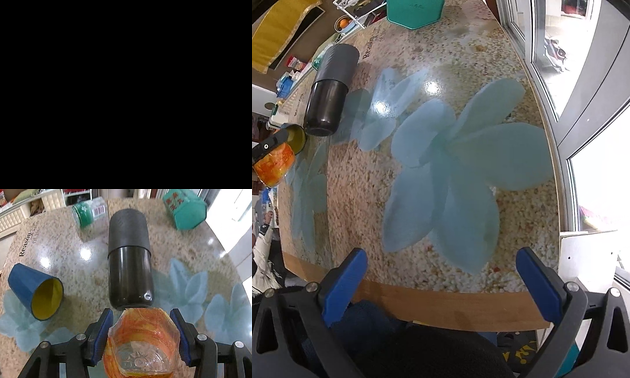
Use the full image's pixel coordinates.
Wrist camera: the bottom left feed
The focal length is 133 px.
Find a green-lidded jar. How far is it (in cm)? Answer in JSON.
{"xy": [88, 213], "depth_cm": 24.8}
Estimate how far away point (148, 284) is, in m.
0.179
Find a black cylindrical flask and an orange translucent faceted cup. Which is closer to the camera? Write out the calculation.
Black cylindrical flask: pixel (128, 261), depth ≈ 18.2 cm
Orange translucent faceted cup: pixel (143, 352), depth ≈ 6.8 cm
Depths: 6.8 < 18.2
Closer to the camera: orange translucent faceted cup
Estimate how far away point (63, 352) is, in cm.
6.2
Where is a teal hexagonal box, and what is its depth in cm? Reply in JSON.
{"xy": [184, 208], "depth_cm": 26.8}
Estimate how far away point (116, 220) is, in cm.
21.5
